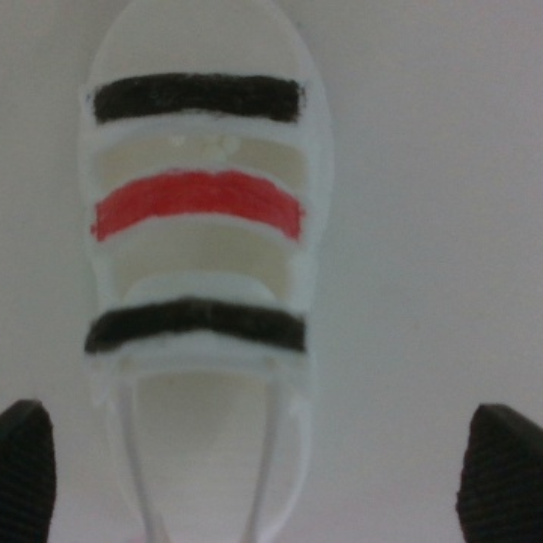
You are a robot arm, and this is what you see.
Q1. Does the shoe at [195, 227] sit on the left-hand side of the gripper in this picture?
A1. Yes

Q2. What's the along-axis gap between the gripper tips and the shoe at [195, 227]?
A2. 3.2 cm

